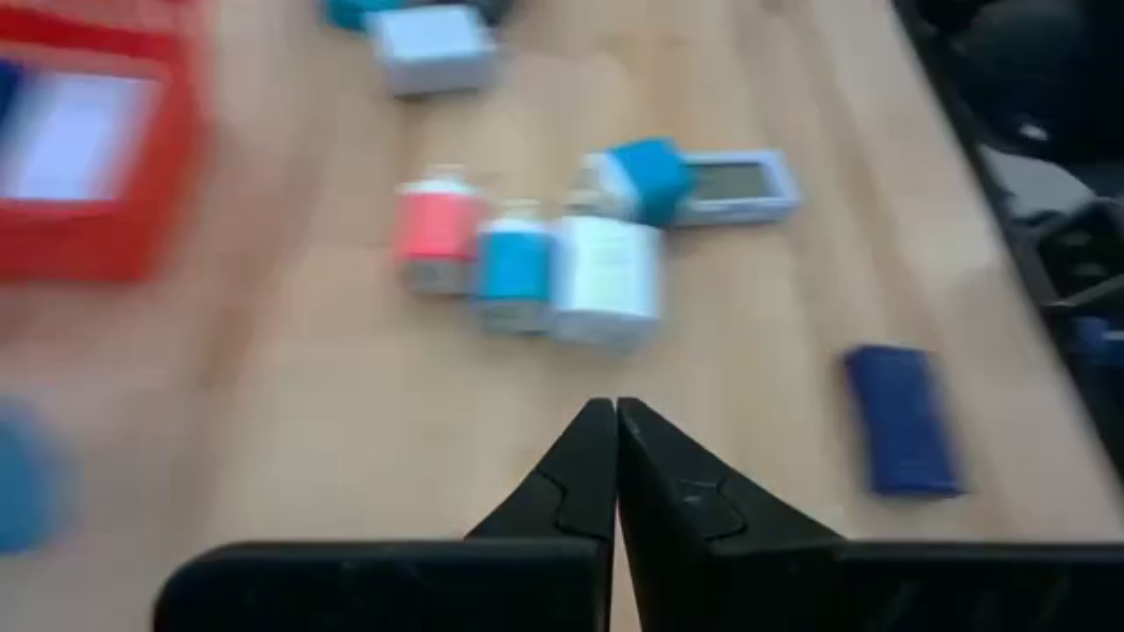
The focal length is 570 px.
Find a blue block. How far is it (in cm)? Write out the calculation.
Pixel: (887, 369)
Edges: (886, 347), (918, 494)
Size in the image = sqrt((918 - 886)^2 + (494 - 347)^2) = 150 px
Real size ≈ 6.2 cm
Depth = focal length * real size / size in the image = 570 * 6.2 / 150 = 23.6 cm
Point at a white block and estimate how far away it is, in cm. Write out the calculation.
Pixel: (431, 41)
Edges: (376, 54), (493, 43)
Size in the image = sqrt((493 - 376)^2 + (54 - 43)^2) = 118 px
Real size ≈ 5.4 cm
Depth = focal length * real size / size in the image = 570 * 5.4 / 118 = 26.1 cm
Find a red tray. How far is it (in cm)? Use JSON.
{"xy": [67, 239], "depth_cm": 18.2}
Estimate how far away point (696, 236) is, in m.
0.27
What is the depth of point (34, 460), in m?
0.17
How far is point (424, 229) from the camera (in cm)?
20.7
